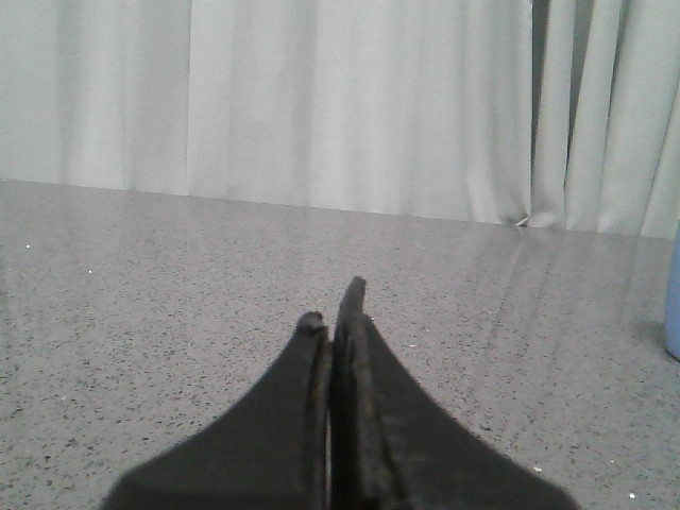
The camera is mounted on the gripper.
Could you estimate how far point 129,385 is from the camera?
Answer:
That's 30.5 centimetres.
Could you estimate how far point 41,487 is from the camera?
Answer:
That's 22.5 centimetres.
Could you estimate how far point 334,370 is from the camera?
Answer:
That's 11.0 centimetres.
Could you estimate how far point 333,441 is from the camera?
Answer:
That's 9.9 centimetres.
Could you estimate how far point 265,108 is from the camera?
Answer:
That's 76.0 centimetres.
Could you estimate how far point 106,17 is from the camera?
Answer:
That's 72.7 centimetres.
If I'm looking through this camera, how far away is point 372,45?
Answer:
It's about 73.9 centimetres away.
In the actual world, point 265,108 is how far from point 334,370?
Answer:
It's about 69.1 centimetres.
